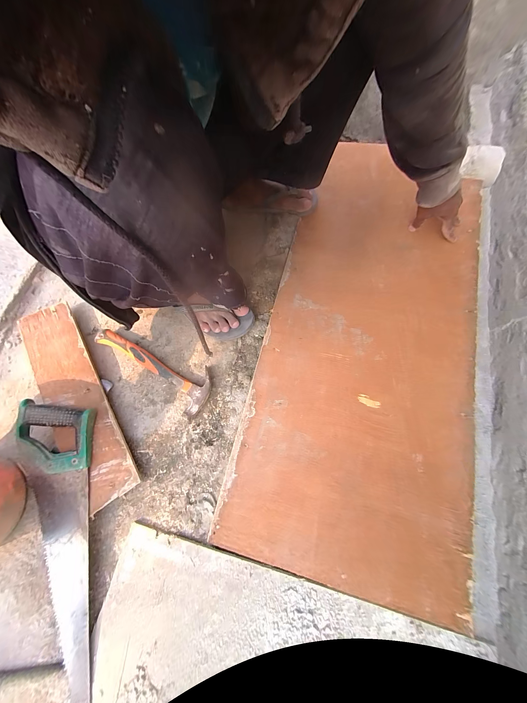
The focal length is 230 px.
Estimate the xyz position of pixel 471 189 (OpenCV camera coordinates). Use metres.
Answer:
(0.496, -0.385, 0.543)

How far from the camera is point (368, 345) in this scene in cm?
46.2

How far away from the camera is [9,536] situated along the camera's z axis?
15.03 inches

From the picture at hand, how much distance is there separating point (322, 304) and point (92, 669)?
695 mm

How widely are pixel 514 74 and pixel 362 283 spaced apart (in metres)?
0.68

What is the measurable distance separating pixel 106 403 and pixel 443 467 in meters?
0.61

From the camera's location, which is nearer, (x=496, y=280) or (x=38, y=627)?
(x=38, y=627)

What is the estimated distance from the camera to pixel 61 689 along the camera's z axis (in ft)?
1.10

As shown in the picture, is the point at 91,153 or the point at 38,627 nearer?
the point at 91,153

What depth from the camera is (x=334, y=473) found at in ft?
1.29

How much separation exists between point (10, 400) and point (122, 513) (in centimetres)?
31.7

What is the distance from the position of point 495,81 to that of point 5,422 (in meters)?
1.43

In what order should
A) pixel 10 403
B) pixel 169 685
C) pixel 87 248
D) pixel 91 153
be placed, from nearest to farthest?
pixel 91 153 < pixel 87 248 < pixel 169 685 < pixel 10 403

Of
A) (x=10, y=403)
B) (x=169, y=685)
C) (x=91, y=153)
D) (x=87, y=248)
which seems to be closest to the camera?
(x=91, y=153)

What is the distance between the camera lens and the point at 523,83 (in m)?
0.54

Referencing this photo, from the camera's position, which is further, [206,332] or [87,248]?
[206,332]

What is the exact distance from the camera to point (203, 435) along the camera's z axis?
0.44m

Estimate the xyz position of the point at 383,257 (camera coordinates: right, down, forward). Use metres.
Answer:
(0.278, -0.216, 0.528)

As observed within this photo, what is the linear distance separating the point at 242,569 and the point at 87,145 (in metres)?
0.51

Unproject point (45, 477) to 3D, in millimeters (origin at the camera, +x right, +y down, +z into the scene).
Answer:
(-362, 209, 380)

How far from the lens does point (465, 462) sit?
1.304 ft

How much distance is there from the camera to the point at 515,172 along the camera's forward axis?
0.49 meters

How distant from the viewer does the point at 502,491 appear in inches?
14.79
